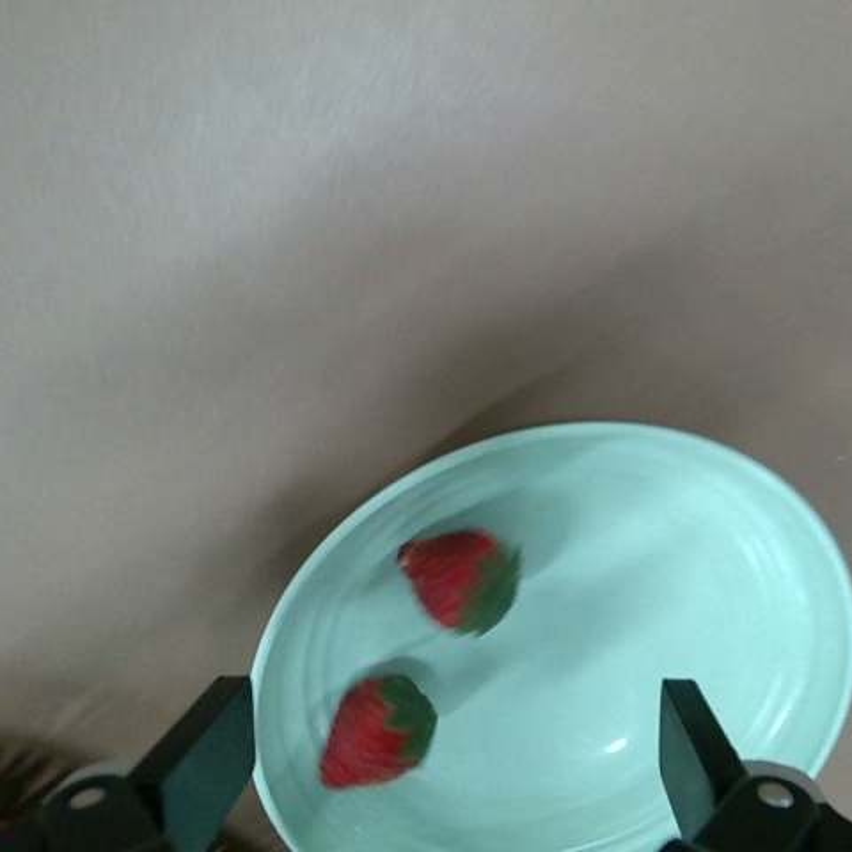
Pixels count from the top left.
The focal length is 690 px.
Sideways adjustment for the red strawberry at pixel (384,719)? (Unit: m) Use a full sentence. To line the gripper up with the red strawberry at pixel (384,719), it needs to move 0.027 m left.
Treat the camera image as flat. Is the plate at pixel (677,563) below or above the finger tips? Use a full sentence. In the camera image, the plate at pixel (677,563) is above the finger tips.
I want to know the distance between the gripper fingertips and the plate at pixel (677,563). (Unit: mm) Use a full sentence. Distance from the claw tips to the plate at pixel (677,563) is estimated at 95 mm.
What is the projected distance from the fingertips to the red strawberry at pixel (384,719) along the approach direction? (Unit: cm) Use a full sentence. In the gripper's forward direction, the gap from the tips to the red strawberry at pixel (384,719) measures 5.2 cm.
